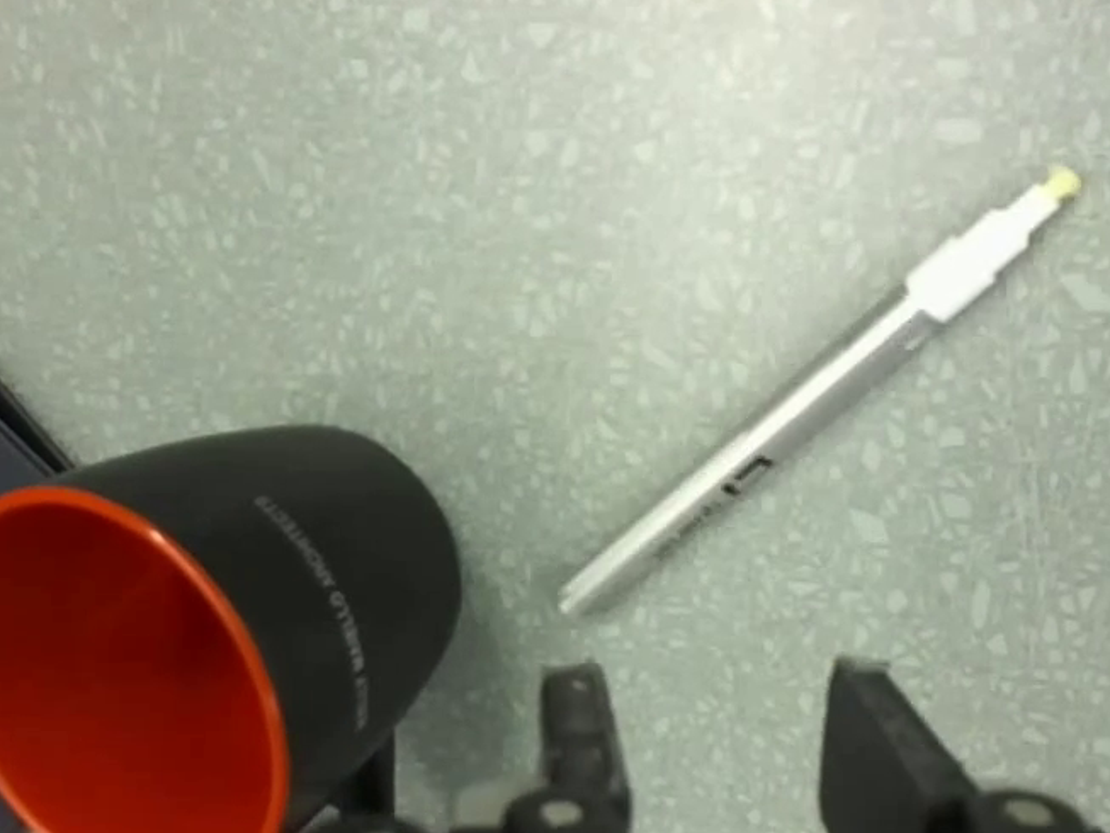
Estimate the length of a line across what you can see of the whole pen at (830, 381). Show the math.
True size ≈ 13.2 cm
Opposite edges: (563, 611), (1074, 172)
Size in the image = √((1074 − 563)² + (611 − 172)²) = 674 px
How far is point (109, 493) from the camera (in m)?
0.227
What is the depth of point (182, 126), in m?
0.288
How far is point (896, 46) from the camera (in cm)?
21.2
